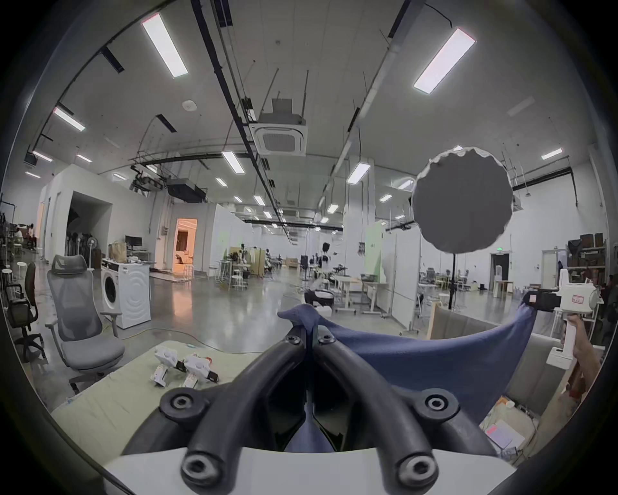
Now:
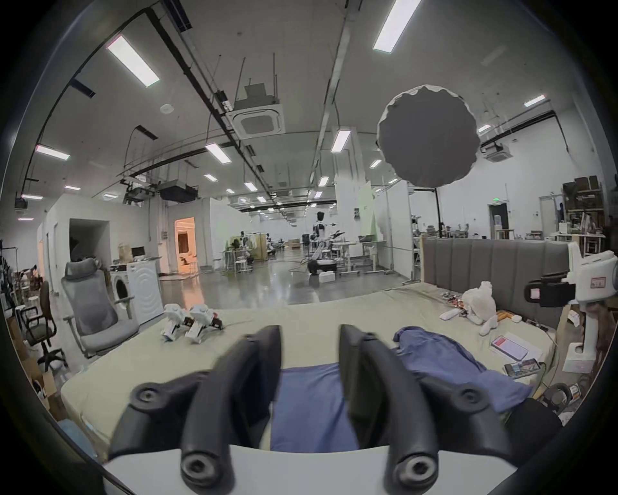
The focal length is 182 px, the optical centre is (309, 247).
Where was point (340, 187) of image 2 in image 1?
[349, 218]
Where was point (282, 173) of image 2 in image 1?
[293, 192]
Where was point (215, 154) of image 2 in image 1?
[230, 162]
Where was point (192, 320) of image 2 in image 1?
[186, 368]
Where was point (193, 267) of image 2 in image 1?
[187, 269]
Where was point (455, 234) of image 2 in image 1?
[454, 279]
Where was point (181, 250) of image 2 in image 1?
[178, 248]
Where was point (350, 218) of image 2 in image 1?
[353, 252]
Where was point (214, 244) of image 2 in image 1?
[213, 252]
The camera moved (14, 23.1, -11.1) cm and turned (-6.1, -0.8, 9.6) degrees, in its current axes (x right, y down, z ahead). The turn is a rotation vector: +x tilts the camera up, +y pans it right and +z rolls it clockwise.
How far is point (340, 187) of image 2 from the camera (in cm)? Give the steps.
In image 1: (349, 218)
Lens distortion: small
With the camera's turn undone = (349, 218) rotated by (6.1, 0.8, -9.6) degrees = (345, 191)
Disparity in x = 345 - 340 = 5 px, too small to triangulate
Depth by eye ≈ 647.1 cm
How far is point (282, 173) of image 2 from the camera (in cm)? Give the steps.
In image 1: (293, 192)
Lens distortion: small
With the camera's turn undone = (293, 192) rotated by (6.1, 0.8, -9.6) degrees = (284, 174)
Disparity in x = 284 - 282 = 2 px, too small to triangulate
Depth by eye ≈ 858.2 cm
